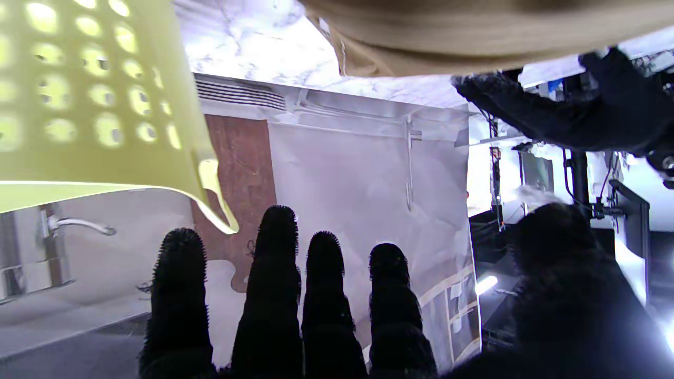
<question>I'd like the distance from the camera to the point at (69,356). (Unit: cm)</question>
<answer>About 33.3 centimeters from the camera.</answer>
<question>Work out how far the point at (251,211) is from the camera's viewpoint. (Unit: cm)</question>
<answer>51.6 centimeters, roughly.</answer>
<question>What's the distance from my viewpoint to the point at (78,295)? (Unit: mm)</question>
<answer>The depth is 347 millimeters.</answer>
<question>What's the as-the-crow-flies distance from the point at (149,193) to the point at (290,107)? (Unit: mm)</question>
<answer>Approximately 312 millimeters.</answer>
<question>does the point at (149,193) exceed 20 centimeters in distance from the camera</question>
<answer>yes</answer>
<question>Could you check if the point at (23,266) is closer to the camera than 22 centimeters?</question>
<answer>no</answer>
